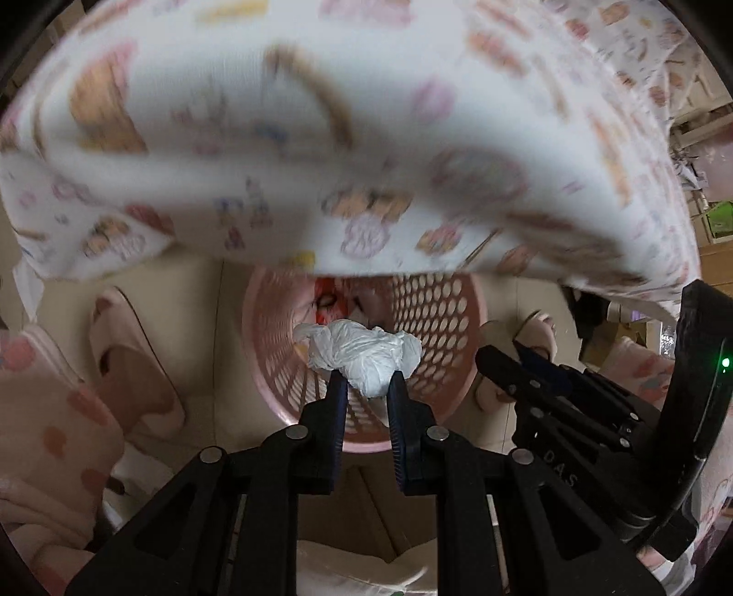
1. Check: the crumpled white tissue wad at (362, 353) nearer than 20 cm to camera?
yes
2. Need depth of the pink perforated basket at (440, 321) from the camera. Measure in centimetres.
34.7 cm
3. From where this photo was taken, how far away is the printed tablecloth at (321, 115), in centimetres?
5.1 cm
4. quick check: the point at (215, 150) or the point at (369, 355) closer to cam?
the point at (215, 150)
5. Which is further into the scene, the point at (432, 381) or the point at (223, 248)?
the point at (432, 381)
6. Now find how far the crumpled white tissue wad at (362, 353) is from the printed tablecloth at (321, 115). Measure in centimetres.
9.8 cm
7. The point at (133, 334) vs the point at (281, 373), which is nearer the lens?
the point at (281, 373)
